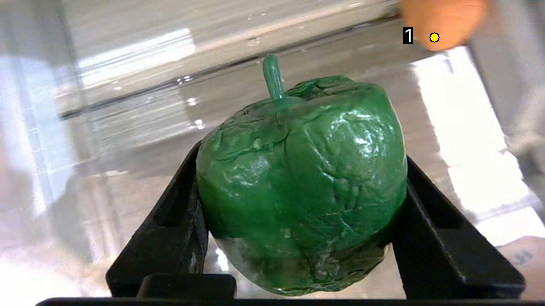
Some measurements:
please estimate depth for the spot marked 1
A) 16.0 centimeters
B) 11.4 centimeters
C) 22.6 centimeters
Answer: C
